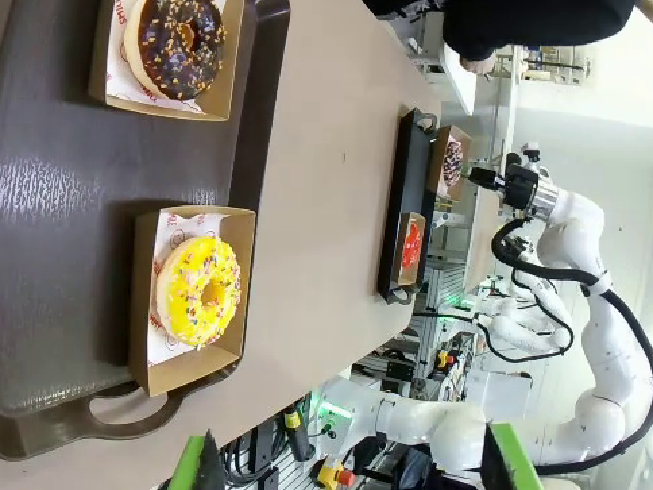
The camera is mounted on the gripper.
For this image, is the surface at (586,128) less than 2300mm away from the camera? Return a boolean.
False
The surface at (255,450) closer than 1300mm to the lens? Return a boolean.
True
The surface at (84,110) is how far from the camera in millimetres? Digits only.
298
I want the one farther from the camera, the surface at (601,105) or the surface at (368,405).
surface at (601,105)
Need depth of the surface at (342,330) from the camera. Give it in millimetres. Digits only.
795
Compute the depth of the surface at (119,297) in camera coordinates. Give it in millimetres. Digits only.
353
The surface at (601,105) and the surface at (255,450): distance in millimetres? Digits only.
4226
